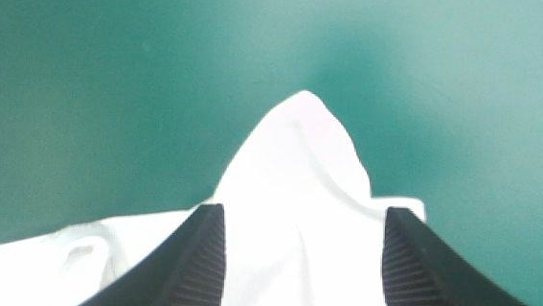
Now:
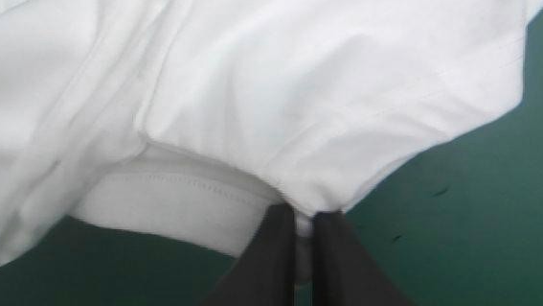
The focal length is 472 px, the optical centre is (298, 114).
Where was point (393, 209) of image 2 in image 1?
out of view
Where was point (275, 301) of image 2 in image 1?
on the gripper
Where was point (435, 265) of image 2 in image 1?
out of view
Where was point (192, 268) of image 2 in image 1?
out of view
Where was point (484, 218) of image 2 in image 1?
out of view
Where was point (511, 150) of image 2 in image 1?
out of view
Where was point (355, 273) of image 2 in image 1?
on the gripper
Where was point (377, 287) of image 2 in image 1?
on the gripper
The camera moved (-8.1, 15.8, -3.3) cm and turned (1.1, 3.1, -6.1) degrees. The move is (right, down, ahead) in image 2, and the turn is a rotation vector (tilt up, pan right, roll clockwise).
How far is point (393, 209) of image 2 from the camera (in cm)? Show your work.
In image 1: out of view, so can't triangulate
Depth by eye ~ 23.9 cm
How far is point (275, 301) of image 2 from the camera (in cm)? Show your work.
In image 1: it moves with the camera, so can't triangulate
Depth by eye ~ 7.9 cm
